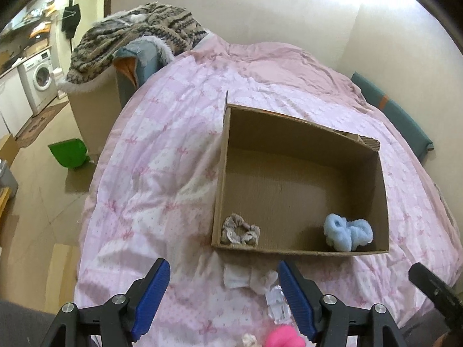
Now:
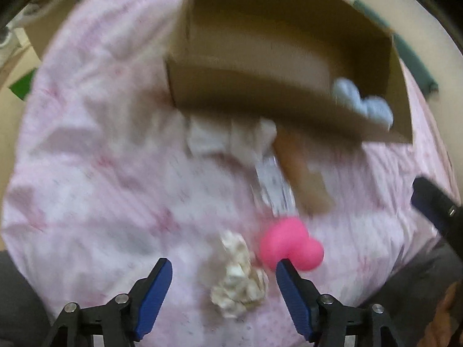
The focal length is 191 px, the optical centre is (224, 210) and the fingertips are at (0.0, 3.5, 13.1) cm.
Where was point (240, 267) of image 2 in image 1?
out of view
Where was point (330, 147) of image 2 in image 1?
[322, 268]
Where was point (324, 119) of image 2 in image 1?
[314, 255]
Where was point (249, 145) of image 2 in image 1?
[262, 283]
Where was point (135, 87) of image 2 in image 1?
[185, 232]
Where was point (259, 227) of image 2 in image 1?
[265, 330]
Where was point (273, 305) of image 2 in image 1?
out of view
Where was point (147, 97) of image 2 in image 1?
[195, 242]
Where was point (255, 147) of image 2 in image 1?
[265, 285]
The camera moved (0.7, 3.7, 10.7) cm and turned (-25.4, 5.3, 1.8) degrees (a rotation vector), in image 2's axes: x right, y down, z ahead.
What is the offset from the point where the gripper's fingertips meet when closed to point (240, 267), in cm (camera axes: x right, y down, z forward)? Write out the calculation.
In image 1: out of view, so can't triangulate
Depth by eye ~ 11.9 cm
Right of the camera = (x - centre x) * depth / focal length = (240 - 224) * 11.9 / 191 = 1.0 cm
Down from the camera = (y - centre y) * depth / focal length = (267 - 210) * 11.9 / 191 = 3.6 cm
From the fingertips = (right, down, depth) - fingertips = (1.0, 3.6, 11.9) - (0.0, 3.5, 13.1) = (1.0, 0.1, -1.2) cm
Is that point where the fingertips would close? yes
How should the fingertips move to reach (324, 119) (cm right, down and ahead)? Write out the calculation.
In image 1: (314, 255)
Lens distortion: too large to triangulate
Depth by eye ~ 15.7 cm
Right of the camera ~ 10.1 cm
Down from the camera ~ -9.2 cm
From the fingertips = (right, down, depth) - fingertips = (10.1, -9.2, 15.7) - (0.0, 3.5, 13.1) = (10.1, -12.7, 2.6) cm
Is that point where the fingertips would close? no
